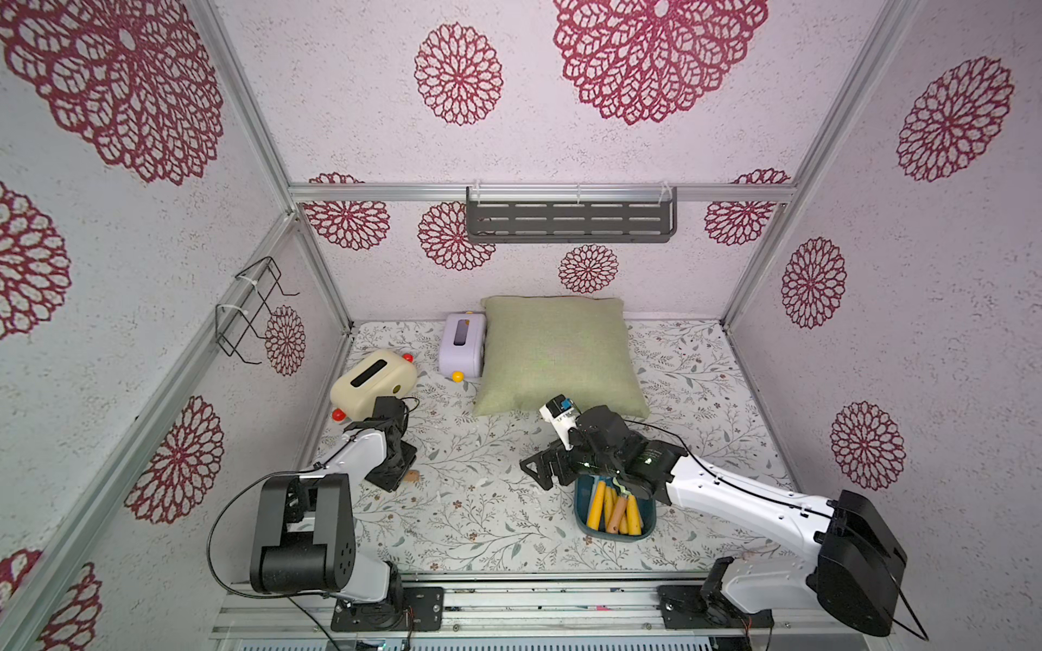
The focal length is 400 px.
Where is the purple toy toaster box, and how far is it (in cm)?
(464, 338), 106.7 cm
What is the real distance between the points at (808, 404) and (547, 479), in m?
0.695
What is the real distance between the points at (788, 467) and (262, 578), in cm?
109.3
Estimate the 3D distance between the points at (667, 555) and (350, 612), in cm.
60.2
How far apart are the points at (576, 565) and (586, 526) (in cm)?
8.1
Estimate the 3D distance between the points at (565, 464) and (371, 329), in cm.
79.9
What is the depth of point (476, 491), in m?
0.909
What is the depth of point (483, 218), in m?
1.025
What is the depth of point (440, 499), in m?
0.896
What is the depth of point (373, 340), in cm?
120.4
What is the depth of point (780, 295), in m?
1.050
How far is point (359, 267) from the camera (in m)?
1.123
